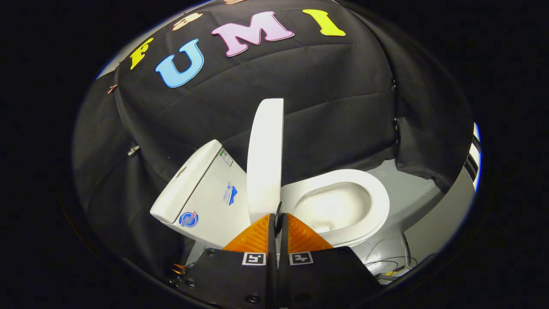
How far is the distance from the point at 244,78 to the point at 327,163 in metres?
0.83

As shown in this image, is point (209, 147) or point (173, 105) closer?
point (209, 147)

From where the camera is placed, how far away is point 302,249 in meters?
0.07

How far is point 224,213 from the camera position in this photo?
0.36 metres

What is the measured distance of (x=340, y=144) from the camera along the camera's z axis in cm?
87.5

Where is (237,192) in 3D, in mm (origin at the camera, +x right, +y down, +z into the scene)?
(-149, 149, 472)

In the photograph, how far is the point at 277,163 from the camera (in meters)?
0.14

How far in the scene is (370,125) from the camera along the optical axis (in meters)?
0.80

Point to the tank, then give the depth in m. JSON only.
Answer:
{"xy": [201, 193], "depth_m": 0.313}

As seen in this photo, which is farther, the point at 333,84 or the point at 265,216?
the point at 333,84

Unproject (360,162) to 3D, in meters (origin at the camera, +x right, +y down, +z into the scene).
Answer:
(0.675, 0.054, 0.994)

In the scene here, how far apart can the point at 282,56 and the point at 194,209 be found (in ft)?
2.69

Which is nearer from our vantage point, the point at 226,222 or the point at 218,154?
the point at 226,222

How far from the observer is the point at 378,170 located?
3.113 feet

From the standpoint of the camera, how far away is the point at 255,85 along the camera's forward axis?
63.4 cm

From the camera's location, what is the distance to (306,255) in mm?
61

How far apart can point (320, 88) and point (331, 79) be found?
0.10 metres

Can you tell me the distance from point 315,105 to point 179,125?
0.87 m
